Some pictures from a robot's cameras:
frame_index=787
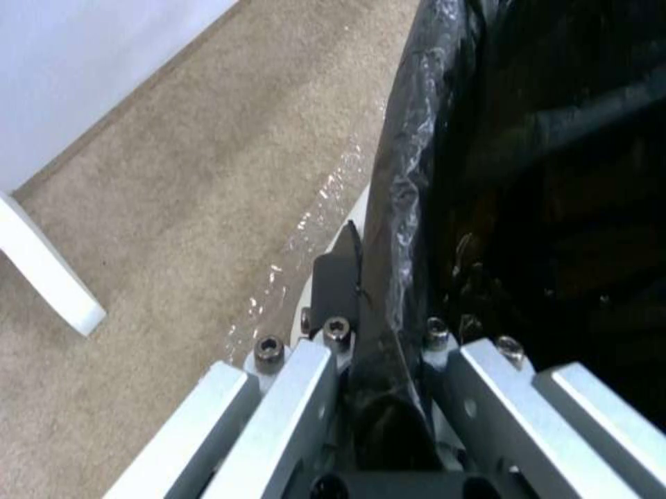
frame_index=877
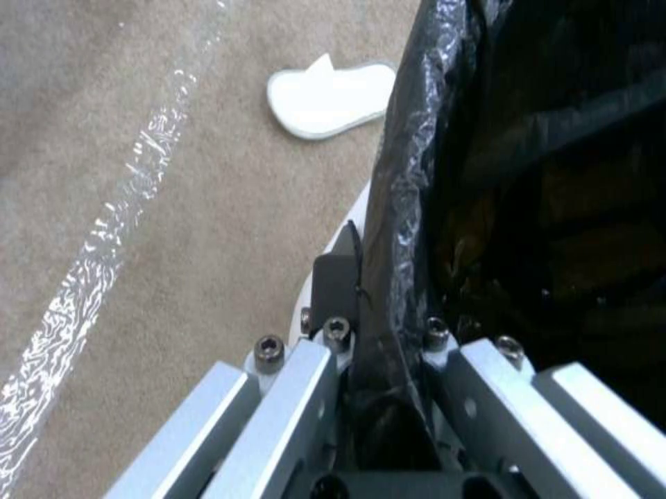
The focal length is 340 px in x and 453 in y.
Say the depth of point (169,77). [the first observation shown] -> ~43.4 cm
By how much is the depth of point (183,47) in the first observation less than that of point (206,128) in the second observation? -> 9.3 cm
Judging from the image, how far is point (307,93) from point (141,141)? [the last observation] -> ~25.7 cm
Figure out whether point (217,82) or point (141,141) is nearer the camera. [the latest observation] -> point (141,141)
